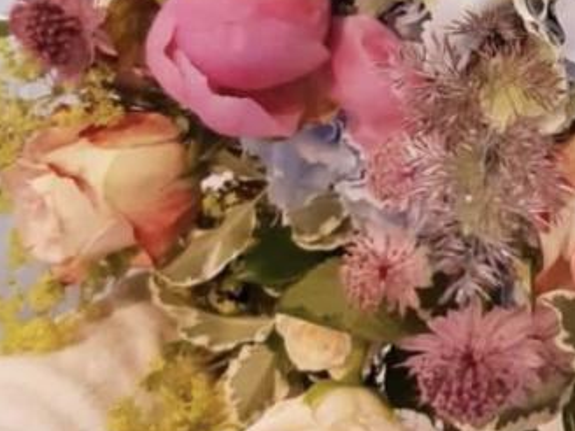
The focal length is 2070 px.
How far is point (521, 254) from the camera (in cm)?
59.6
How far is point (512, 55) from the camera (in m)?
0.568
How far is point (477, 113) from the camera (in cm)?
56.3
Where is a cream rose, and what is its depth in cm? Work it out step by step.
Pixel: (100, 190)
Opposite edges: (14, 212), (186, 169)
Apparent size = √((186 - 14)² + (212 - 169)²) = 177 px
True size ≈ 5.2 cm
Distance from the camera = focal length · true size / apparent size = 2070 · 5.2 / 177 = 60.8 cm
